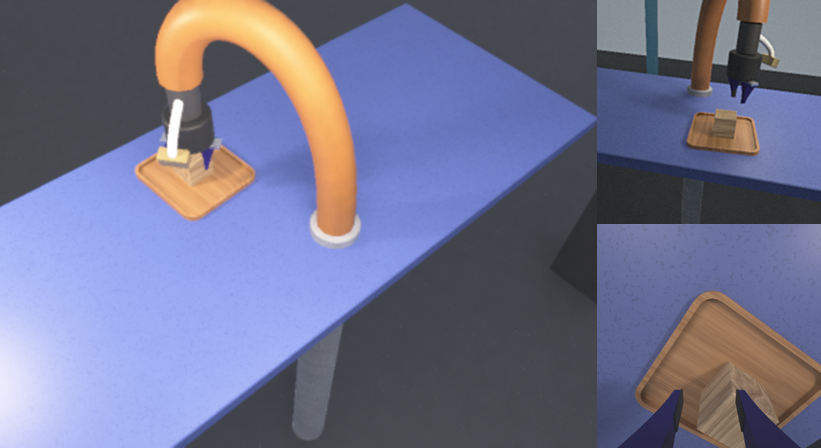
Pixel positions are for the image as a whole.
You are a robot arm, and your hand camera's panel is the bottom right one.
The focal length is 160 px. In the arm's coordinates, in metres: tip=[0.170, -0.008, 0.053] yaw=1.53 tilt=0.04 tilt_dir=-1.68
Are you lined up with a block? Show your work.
Block: pixel (723, 406)
Going straight down, the gripper lands at: (712, 348)
Offset right in the picture ≈ 0.011 m
Offset up in the picture ≈ -0.029 m
Picture right, in the arm's axes = (cos(yaw), sin(yaw)) = (cos(1.53), sin(1.53)) = (0.041, 0.999)
Picture up, in the arm's axes = (-sin(yaw), cos(yaw)) = (-0.999, 0.041)
Move = offset right × picture right + offset up × picture up = 0.011 × (0.041, 0.999) + (-0.029) × (-0.999, 0.041) = (0.029, 0.010) m
Goal = tip + move = (0.170, -0.008) + (0.029, 0.010) = (0.199, 0.002) m
Length of the move = √(0.029² + 0.010²) = 0.031 m
Lined up (within 0.02 m)? 0.031 ≥ 0.02, so no
